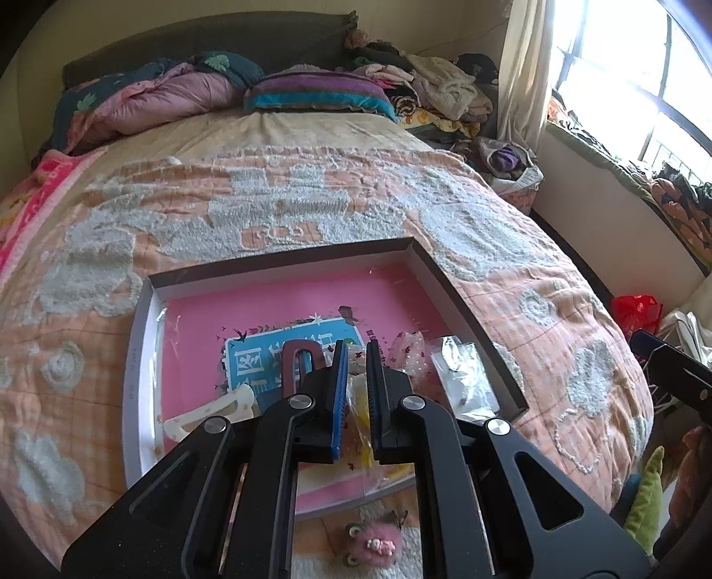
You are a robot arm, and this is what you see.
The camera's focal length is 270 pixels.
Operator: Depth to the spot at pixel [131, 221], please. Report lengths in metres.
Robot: about 0.317 m
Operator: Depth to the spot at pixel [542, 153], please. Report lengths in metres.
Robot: about 1.279 m
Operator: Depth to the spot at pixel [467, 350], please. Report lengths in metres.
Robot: about 0.206 m
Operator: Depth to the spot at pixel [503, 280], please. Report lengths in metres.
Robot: about 0.338 m
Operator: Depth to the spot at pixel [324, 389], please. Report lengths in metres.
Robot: about 0.086 m
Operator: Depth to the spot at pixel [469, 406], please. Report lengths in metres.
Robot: about 0.176 m
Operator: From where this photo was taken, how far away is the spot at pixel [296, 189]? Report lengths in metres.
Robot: about 0.435 m
